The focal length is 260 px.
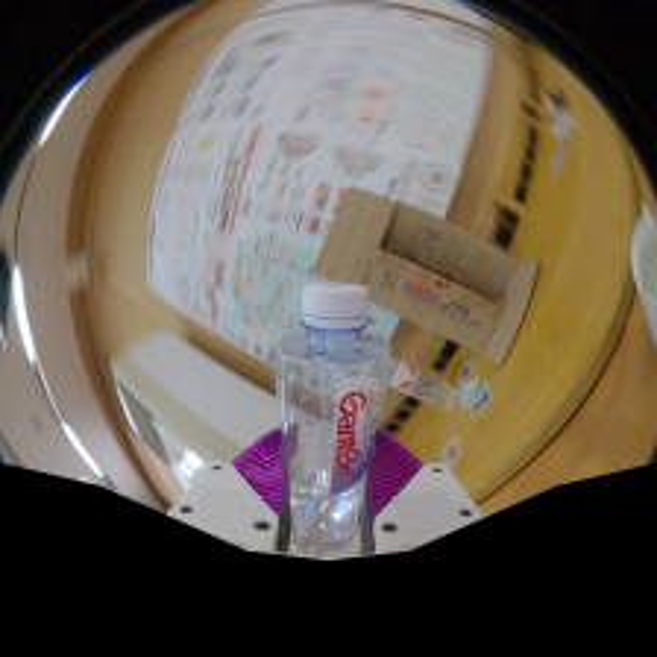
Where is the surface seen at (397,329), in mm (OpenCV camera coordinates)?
(203, 7, 745)

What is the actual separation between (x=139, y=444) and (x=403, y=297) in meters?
3.732

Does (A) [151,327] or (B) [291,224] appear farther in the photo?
(A) [151,327]

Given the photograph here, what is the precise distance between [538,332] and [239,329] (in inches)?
36.98

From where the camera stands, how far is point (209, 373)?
0.916 metres

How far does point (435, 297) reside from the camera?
46.8 cm

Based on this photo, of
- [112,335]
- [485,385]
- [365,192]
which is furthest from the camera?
[112,335]

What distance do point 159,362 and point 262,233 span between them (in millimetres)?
645

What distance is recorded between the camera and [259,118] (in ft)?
2.019

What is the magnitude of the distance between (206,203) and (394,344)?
2.742 ft

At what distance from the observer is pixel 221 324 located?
977 millimetres

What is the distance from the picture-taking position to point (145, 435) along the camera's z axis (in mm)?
856

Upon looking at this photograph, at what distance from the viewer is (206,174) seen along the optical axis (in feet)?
2.476

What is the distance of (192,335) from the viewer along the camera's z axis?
42.50 inches

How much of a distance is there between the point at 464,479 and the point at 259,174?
0.940 metres

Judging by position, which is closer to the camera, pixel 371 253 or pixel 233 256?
pixel 371 253

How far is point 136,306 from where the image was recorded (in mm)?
1192

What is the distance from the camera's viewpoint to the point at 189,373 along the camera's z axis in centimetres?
87.4

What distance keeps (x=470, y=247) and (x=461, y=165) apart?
0.274 meters

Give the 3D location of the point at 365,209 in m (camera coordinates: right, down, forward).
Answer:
(0.074, -0.242, 0.486)

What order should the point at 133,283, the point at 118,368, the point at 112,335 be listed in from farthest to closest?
the point at 112,335 > the point at 133,283 > the point at 118,368

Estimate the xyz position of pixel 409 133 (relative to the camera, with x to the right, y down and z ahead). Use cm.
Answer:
(21.5, -52.1, 51.2)

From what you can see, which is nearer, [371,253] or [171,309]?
[371,253]
